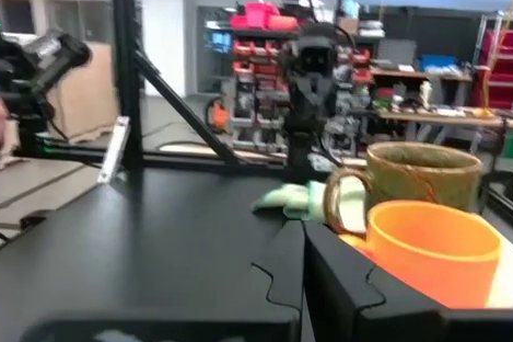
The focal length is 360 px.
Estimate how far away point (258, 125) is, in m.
2.225
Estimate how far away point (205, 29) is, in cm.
455.1
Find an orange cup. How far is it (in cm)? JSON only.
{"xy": [447, 270], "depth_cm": 20.7}
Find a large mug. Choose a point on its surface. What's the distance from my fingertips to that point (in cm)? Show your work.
Where the fingertips would meet: at (302, 234), depth ≈ 10.9 cm
Large mug: at (416, 171), depth ≈ 29.4 cm
Forward = object depth − fingertip depth = 29.4 − 10.9 = 18.5 cm
Right of the fingertips ≈ 11.2 cm
Down from the fingertips ≈ -2.0 cm
Distance = √(forward² + right² + down²) = √(18.5² + 11.2² + (-2.0)²) = 21.7 cm
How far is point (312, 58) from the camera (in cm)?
53.9
